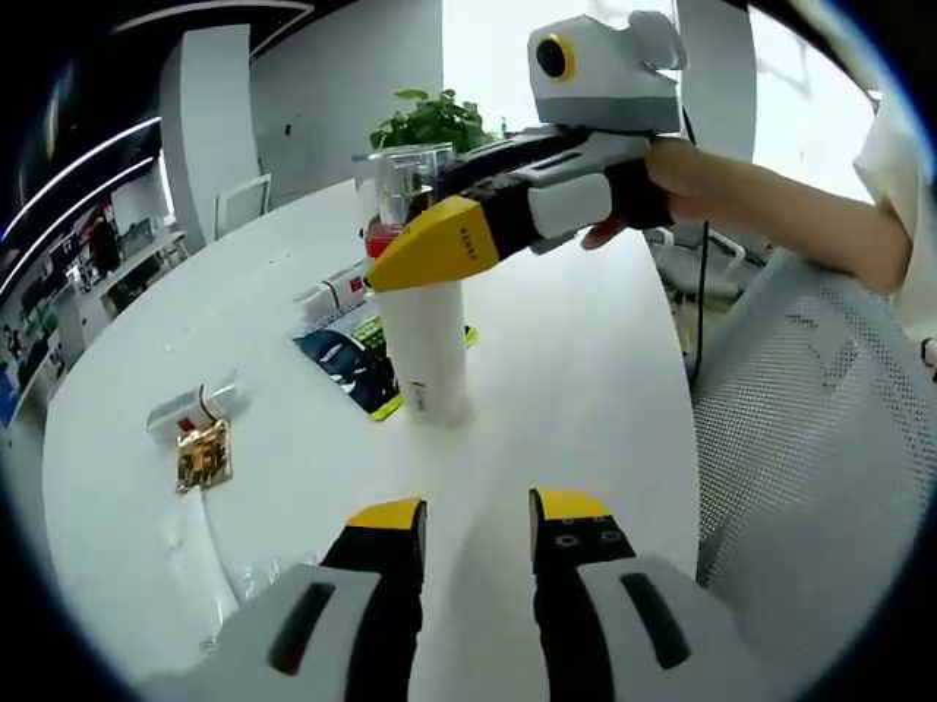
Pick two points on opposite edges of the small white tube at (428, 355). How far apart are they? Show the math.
Physical size ≈ 4.1 cm
Endpoints: (392, 361), (464, 350)
Apparent size = √((464 - 392)² + (361 - 350)²) = 73 px
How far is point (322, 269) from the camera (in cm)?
40.5
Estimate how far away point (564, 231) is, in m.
0.11
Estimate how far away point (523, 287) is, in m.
0.34
